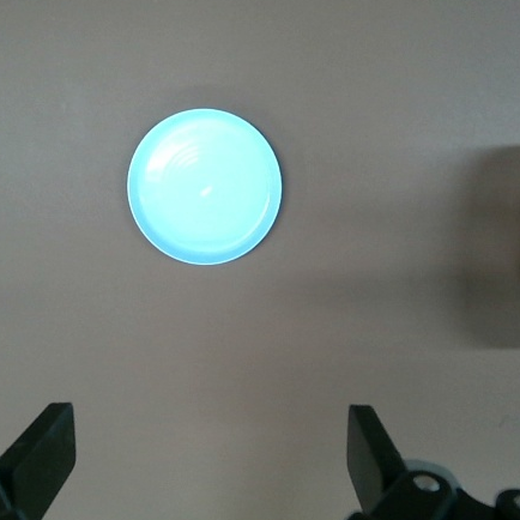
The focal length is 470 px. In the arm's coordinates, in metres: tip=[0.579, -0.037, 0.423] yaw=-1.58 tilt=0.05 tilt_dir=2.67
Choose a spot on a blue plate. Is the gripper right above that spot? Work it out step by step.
Blue plate: at (205, 187)
Where the gripper would land: (239, 260)
Error right in the picture: about -0.039 m
Error up in the picture: about 0.093 m
Picture right, in the arm's axes = (cos(yaw), sin(yaw)) = (cos(-1.58), sin(-1.58)) = (-0.009, -1.000)
Picture up, in the arm's axes = (-sin(yaw), cos(yaw)) = (1.000, -0.009)
Move = error right * picture right + error up * picture up = -0.039 * (-0.009, -1.000) + 0.093 * (1.000, -0.009) = (0.093, 0.038) m
New position = tip + move = (0.579, -0.037) + (0.093, 0.038) = (0.672, 0.001) m
Distance to move = sqrt(0.093^2 + 0.038^2) = 0.100 m
Lined up (within 0.02 m)? 0.100 >= 0.02, so no
